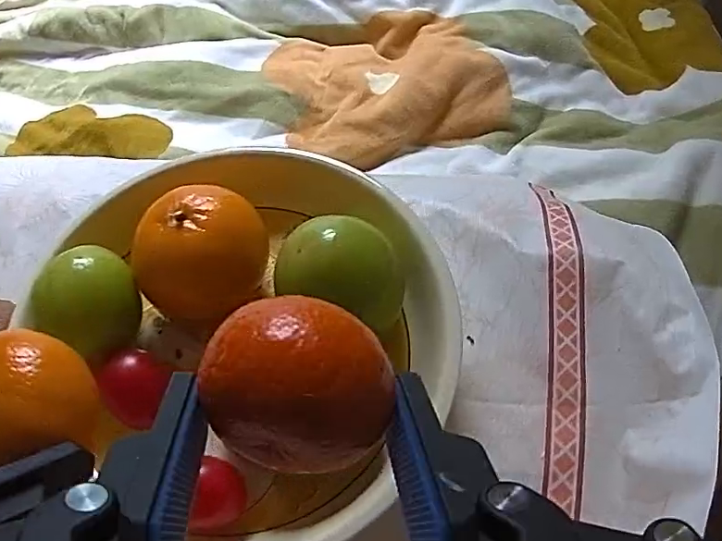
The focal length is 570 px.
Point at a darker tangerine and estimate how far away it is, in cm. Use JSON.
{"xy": [297, 386], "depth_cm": 9.6}
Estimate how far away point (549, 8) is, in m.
0.588
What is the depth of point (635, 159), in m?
0.463
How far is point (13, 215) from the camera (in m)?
0.334
